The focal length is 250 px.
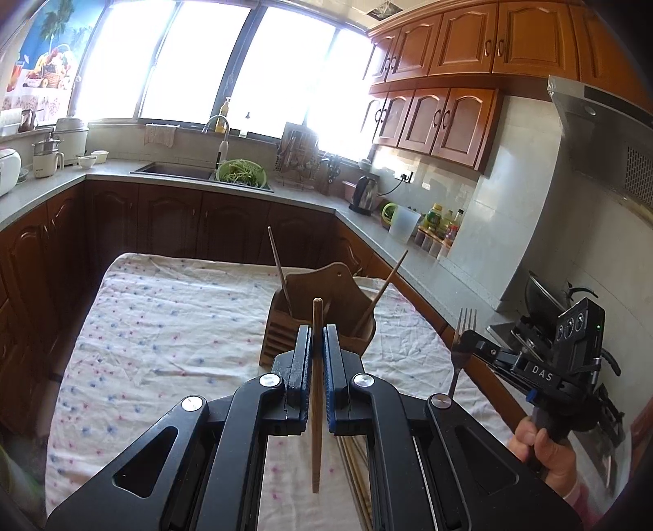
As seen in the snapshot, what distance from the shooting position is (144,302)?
1.329 ft

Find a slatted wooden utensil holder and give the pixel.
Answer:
[323,319]

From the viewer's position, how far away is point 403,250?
3.413 feet

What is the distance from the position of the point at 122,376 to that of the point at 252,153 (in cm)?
162.4

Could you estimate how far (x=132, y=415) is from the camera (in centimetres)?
21.8

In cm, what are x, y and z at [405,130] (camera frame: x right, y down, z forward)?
(53.3, -80.3, 125.2)

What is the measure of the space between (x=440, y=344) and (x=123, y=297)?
2.423 feet

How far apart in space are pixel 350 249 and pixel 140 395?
106.3 centimetres

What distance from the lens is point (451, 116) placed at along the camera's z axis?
36.75 inches

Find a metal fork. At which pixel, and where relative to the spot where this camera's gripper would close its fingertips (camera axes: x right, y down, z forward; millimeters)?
(458, 358), offset (144, 55, 79)

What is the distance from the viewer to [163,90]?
127.7cm

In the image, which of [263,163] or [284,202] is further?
[263,163]

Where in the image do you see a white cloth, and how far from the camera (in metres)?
[172, 327], 0.382 metres

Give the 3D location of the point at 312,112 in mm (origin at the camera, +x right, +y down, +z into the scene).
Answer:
(-9, -1229, 1719)

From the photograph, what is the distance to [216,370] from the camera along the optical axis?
0.343m

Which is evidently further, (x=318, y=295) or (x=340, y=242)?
(x=340, y=242)

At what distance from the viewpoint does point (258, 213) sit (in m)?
1.269

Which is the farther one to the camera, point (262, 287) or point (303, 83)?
point (303, 83)

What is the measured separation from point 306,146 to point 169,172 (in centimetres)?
89.5

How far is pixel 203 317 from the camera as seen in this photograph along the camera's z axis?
43.3 cm

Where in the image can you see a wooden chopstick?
(316,392)
